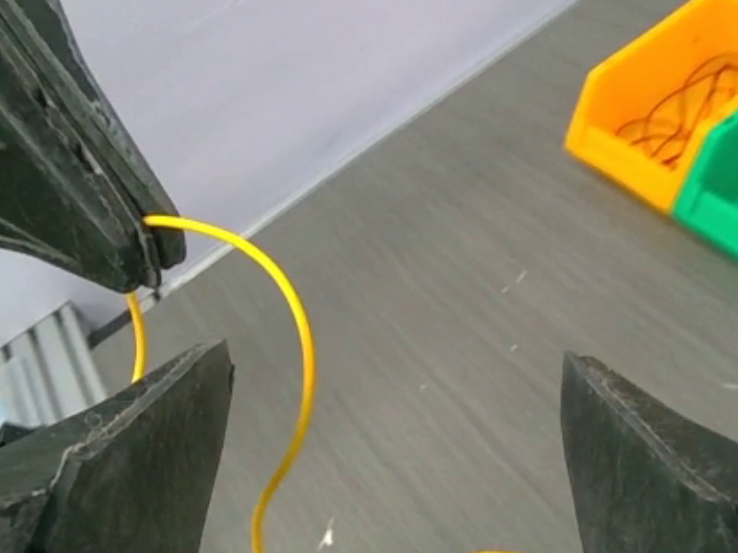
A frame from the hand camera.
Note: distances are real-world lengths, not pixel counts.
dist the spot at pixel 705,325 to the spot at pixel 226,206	501 mm
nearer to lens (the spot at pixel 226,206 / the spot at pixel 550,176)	The spot at pixel 550,176
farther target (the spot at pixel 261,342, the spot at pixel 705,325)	The spot at pixel 261,342
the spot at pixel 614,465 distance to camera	107 mm
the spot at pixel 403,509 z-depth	515 mm
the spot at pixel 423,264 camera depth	650 mm
